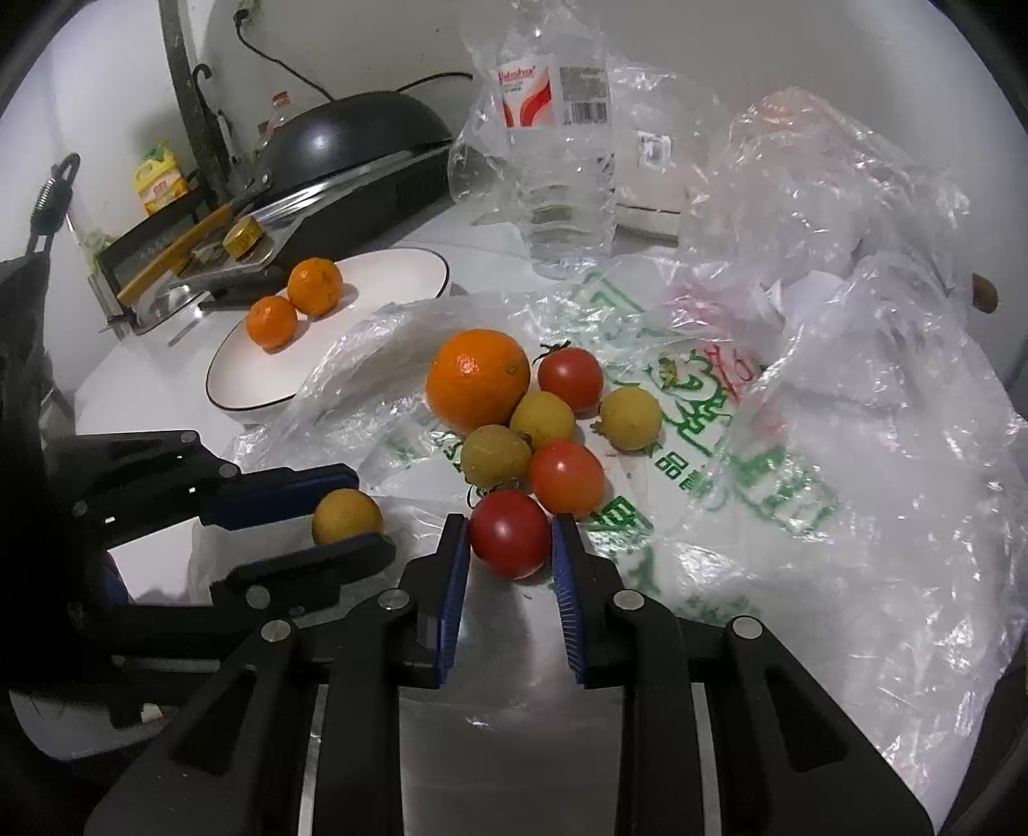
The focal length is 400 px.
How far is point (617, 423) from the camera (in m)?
0.146
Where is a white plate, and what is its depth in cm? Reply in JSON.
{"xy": [251, 381], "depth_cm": 22.7}
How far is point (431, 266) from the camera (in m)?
0.245
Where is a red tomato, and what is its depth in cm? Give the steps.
Pixel: (508, 529)
Edges: (479, 501), (542, 565)
Size in the image = √((542 − 479)² + (565 − 501)²) = 90 px
Physical size ≈ 2.7 cm
Distance from the camera = focal length × physical size / size in the image = 400 × 2.7 / 90 = 12.0 cm
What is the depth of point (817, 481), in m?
0.120
